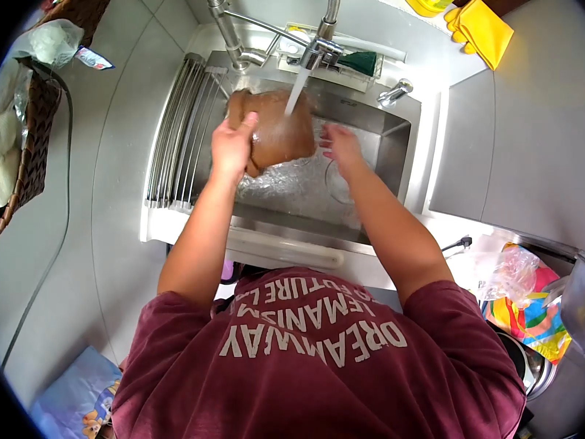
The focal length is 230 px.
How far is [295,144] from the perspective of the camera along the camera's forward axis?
0.373 meters

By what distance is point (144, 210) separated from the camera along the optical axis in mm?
467

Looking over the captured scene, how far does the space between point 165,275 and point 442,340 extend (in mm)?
362

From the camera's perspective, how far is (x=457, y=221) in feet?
1.923

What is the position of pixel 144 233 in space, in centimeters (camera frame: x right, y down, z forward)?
(-37.5, 3.7, 48.0)

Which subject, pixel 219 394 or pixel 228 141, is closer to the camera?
pixel 219 394

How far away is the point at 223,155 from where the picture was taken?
314 millimetres

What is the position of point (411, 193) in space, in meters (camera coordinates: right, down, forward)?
(0.302, -0.067, 0.514)

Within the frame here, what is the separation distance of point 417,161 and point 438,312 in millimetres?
430

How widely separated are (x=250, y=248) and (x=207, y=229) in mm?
230

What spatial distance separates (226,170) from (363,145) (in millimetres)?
531

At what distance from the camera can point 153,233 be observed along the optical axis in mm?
527

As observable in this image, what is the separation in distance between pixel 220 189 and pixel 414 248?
0.950 ft

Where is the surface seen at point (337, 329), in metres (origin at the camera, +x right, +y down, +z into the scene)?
(0.050, 0.127, 0.233)

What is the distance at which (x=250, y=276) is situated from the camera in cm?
53.3

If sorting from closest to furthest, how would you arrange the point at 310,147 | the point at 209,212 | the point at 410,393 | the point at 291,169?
the point at 410,393, the point at 209,212, the point at 310,147, the point at 291,169

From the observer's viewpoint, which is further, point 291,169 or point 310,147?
point 291,169

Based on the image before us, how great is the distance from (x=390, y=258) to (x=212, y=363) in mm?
277

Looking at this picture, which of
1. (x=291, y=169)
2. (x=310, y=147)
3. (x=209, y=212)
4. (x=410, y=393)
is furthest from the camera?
(x=291, y=169)

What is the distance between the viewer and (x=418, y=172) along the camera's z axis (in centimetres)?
50.8

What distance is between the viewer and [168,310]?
0.247m

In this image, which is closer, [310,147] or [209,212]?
[209,212]

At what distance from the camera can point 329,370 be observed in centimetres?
16.4
